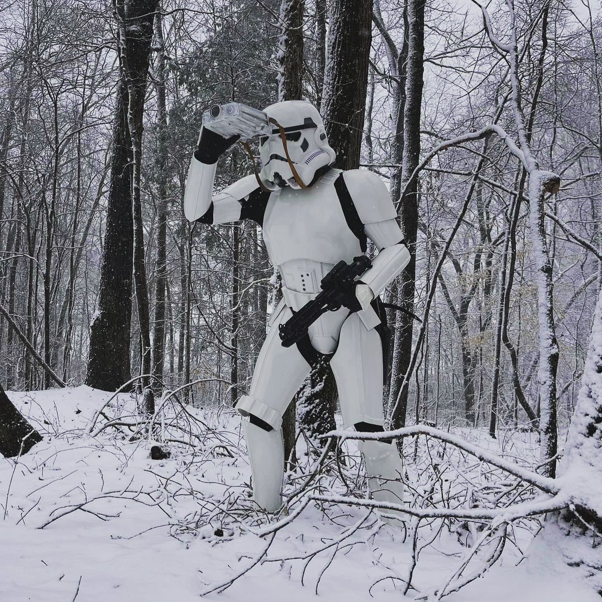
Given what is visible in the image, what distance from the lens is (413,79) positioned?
5.77 metres

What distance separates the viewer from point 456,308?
62.6 ft

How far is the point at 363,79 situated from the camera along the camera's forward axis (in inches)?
142

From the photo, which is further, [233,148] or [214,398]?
[214,398]

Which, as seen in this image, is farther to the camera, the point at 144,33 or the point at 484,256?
the point at 484,256

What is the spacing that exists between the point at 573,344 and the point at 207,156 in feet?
40.7

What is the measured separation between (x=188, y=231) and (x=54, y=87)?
9.24 ft

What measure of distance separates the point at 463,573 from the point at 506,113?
8.52 meters

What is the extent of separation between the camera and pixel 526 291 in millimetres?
12234

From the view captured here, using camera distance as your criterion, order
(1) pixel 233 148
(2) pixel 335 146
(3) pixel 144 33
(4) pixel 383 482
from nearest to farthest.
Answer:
(4) pixel 383 482 → (2) pixel 335 146 → (3) pixel 144 33 → (1) pixel 233 148

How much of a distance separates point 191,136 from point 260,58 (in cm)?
178

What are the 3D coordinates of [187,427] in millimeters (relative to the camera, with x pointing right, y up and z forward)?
(-1177, -1307, 5355)

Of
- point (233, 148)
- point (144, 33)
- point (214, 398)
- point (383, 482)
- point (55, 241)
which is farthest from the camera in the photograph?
point (214, 398)

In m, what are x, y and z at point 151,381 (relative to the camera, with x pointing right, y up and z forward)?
(-1.41, -0.75, 4.87)

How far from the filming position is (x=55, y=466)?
327 centimetres

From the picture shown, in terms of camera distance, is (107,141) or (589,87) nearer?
(589,87)

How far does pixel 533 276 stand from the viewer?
13.5 meters

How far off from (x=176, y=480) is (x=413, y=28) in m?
5.32

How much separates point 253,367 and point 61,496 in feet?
28.5

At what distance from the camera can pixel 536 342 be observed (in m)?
13.7

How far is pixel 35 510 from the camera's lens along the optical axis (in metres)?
2.46

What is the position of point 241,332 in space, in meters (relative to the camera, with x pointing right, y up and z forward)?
(-1.27, -0.67, 10.93)

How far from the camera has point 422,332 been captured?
316cm
